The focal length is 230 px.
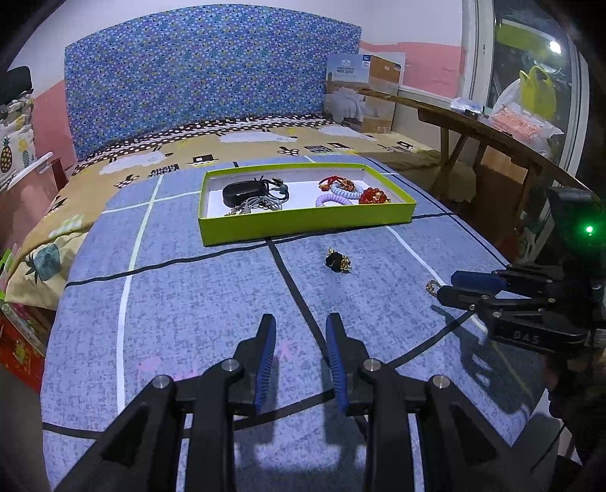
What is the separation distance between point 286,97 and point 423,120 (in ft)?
3.605

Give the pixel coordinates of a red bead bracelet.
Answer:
[373,197]

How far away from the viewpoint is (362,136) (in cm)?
111.7

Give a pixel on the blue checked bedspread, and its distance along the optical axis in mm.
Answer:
(197, 295), 187 mm

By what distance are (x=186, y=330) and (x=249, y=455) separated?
10.4 cm

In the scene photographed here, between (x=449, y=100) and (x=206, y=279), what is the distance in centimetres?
149.6

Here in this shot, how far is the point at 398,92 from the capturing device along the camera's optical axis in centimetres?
115.0

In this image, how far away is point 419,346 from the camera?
0.527 feet

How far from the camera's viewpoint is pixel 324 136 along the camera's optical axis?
3.319 ft

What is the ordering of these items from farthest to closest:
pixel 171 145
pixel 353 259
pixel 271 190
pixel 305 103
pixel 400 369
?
1. pixel 305 103
2. pixel 171 145
3. pixel 271 190
4. pixel 353 259
5. pixel 400 369

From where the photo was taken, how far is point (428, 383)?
0.065 m

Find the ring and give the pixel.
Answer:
(432, 287)

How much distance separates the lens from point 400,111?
1206 mm

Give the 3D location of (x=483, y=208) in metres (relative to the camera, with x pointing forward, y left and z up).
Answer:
(0.977, -1.020, 0.288)

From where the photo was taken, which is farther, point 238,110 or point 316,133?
point 238,110

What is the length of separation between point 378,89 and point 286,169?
119.9 centimetres

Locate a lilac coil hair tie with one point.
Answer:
[330,198]

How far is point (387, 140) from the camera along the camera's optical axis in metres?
1.092

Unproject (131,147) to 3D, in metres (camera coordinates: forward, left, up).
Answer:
(0.842, 0.847, 0.569)

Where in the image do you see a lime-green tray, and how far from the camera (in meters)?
(303, 223), 0.254 meters

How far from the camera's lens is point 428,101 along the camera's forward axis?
3.325 feet

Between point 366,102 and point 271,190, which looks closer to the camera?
point 271,190
